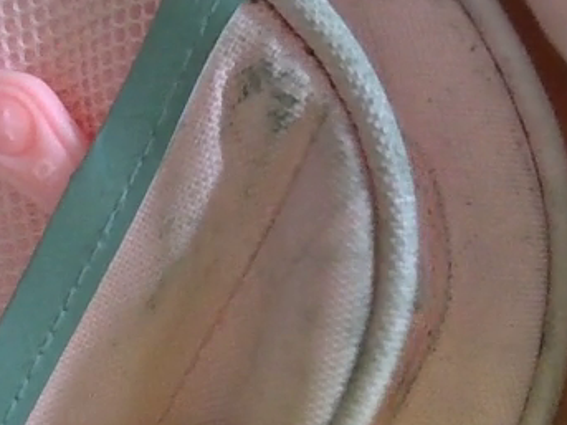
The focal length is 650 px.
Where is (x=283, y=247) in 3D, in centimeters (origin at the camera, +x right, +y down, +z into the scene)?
(0.0, 0.4, 8.0)

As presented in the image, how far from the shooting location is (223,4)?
78 millimetres

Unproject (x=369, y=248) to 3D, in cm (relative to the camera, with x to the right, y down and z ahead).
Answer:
(1.0, 0.4, 7.6)

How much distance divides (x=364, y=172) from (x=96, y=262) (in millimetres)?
38

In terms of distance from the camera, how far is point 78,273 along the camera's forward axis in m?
0.087

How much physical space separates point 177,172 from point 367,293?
0.029m

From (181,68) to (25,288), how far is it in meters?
0.037

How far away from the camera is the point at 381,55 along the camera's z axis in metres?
0.093

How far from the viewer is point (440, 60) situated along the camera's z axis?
93 mm

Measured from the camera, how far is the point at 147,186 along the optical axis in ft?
0.278

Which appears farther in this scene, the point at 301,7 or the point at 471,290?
the point at 471,290

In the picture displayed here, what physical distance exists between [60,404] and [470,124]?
0.071 metres

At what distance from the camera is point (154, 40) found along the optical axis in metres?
0.081

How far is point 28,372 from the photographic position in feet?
0.293

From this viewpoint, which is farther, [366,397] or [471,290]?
[471,290]

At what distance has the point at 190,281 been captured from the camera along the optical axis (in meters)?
0.086

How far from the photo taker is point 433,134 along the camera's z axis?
9.5 centimetres

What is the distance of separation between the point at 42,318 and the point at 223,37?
0.045m

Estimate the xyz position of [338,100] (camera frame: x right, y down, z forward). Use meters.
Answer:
(0.006, -0.013, 0.076)
